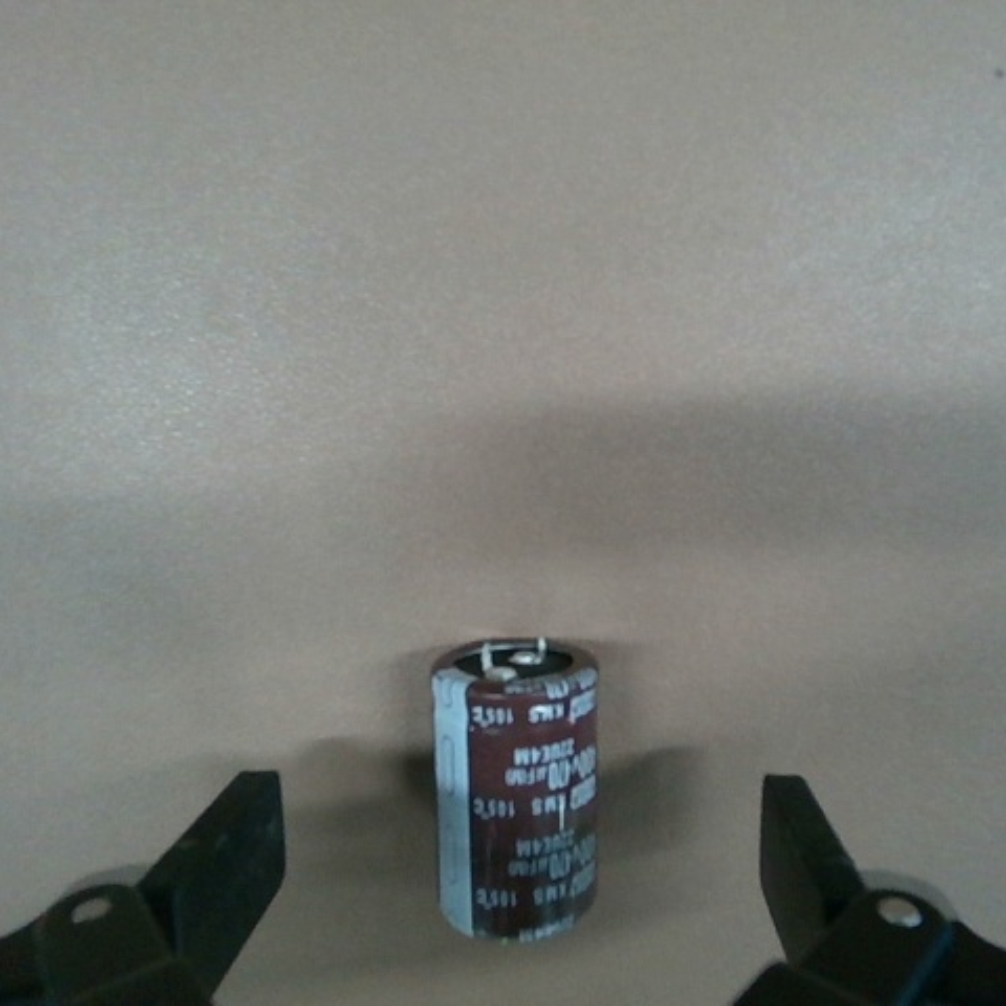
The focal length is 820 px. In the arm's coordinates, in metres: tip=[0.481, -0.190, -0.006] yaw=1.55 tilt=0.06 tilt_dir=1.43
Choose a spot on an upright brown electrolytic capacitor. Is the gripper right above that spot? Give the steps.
Upright brown electrolytic capacitor: at (518, 786)
Spot straight below the gripper: (521, 819)
Offset right in the image ≈ 0.001 m
Offset up in the image ≈ 0.019 m
Image right, in the arm's axes = (cos(yaw), sin(yaw)) = (cos(1.55), sin(1.55)) = (0.021, 1.000)
Image up, in the arm's axes = (-sin(yaw), cos(yaw)) = (-1.000, 0.021)
Move = offset right * image right + offset up * image up = 0.001 * (0.021, 1.000) + 0.019 * (-1.000, 0.021) = (-0.019, 0.001) m
Target = tip + move = (0.481, -0.190) + (-0.019, 0.001) = (0.462, -0.189) m
Length of the move = sqrt((-0.019)^2 + 0.001^2) = 0.019 m
Lined up (within 0.02 m)? 0.019 < 0.02, so yes
